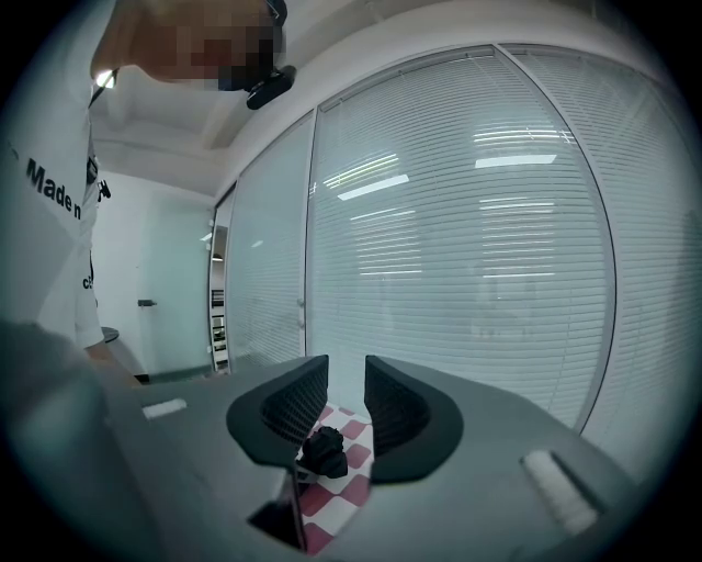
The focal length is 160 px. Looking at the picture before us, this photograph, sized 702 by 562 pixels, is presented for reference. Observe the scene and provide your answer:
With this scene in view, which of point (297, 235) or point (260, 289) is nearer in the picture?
point (297, 235)

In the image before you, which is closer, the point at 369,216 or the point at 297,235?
the point at 369,216

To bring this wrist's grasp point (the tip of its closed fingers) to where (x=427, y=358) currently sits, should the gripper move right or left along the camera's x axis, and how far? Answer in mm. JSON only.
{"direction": "right", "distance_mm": 257}

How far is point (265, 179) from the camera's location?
3.780 ft

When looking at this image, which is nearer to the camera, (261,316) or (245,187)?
(261,316)

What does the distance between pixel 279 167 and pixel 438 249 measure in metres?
1.247

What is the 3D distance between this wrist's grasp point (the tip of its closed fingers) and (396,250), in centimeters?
50.2

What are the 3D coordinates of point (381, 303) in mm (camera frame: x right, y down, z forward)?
(107, 90, 581)

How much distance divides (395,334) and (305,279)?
48.6 centimetres

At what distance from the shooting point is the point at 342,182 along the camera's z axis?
0.691 meters

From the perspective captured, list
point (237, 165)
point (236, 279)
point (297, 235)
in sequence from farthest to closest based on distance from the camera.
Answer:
point (237, 165) > point (236, 279) > point (297, 235)

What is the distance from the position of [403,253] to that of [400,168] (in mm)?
331

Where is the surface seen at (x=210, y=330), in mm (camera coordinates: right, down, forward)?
(-2211, 824, 2071)

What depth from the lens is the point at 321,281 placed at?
2.408ft

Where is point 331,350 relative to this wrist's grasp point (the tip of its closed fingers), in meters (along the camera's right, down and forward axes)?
(-0.078, 0.264, 0.583)

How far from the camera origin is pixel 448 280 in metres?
0.467

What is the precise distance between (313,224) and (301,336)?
565 mm

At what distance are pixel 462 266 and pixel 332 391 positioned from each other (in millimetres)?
742

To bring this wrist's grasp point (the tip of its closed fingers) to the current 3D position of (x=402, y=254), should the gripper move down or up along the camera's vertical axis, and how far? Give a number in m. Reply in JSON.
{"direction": "up", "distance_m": 0.136}

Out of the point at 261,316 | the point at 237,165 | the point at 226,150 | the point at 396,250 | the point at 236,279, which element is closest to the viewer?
the point at 396,250

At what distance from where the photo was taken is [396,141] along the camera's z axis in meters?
0.554

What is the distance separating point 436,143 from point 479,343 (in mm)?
701

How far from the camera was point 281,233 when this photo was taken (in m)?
0.964

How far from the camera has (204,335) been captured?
2005 millimetres

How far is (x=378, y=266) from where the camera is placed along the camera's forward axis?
590 millimetres

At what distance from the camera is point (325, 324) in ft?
2.348

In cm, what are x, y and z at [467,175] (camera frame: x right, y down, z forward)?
(38.2, -33.9, 42.4)
